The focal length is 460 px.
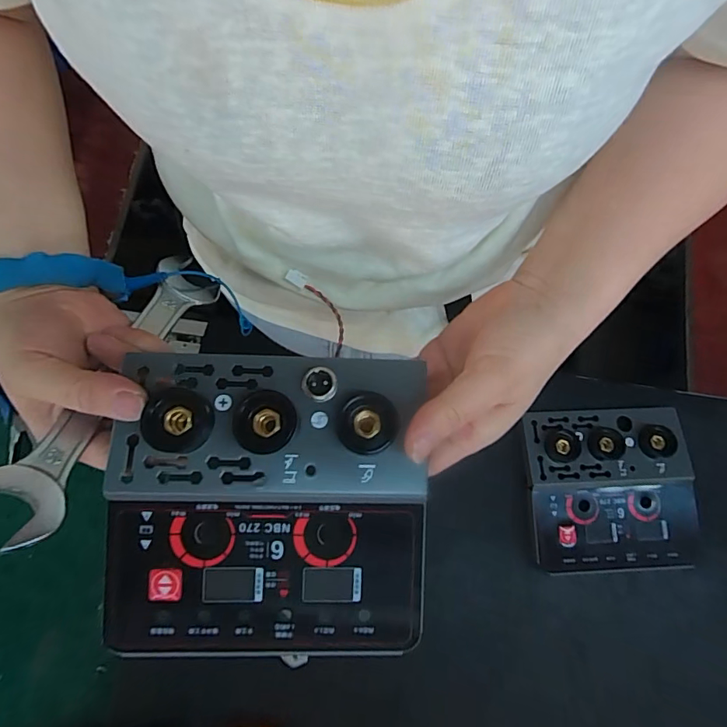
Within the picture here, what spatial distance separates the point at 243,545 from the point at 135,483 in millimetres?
60

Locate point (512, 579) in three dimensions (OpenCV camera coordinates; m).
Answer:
(0.141, 0.203, 0.437)

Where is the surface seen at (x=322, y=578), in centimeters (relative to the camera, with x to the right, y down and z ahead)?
(-2.0, 10.6, 23.3)

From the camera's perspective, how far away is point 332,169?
7.17 inches

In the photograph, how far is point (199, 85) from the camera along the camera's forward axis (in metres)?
0.160

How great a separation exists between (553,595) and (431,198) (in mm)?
404

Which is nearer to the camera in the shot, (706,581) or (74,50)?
(74,50)

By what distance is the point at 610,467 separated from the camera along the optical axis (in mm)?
432

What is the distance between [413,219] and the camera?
0.201 meters

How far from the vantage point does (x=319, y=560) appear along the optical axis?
233 millimetres

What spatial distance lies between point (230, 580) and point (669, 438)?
0.412 metres

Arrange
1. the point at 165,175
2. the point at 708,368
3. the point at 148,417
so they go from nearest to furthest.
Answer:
the point at 148,417, the point at 165,175, the point at 708,368

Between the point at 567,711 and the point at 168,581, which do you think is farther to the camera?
the point at 567,711

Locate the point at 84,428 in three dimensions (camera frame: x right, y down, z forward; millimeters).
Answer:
(-140, 32, 237)

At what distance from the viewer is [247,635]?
23.2 centimetres

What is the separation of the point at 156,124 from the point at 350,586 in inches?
8.79

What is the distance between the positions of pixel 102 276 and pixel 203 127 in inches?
6.01

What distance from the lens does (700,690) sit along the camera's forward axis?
0.425 metres

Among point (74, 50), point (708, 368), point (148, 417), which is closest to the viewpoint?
point (74, 50)

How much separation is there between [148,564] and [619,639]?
0.430 m

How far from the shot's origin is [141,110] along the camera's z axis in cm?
17.3

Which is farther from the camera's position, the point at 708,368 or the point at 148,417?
the point at 708,368

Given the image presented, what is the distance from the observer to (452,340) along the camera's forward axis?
26.6 centimetres
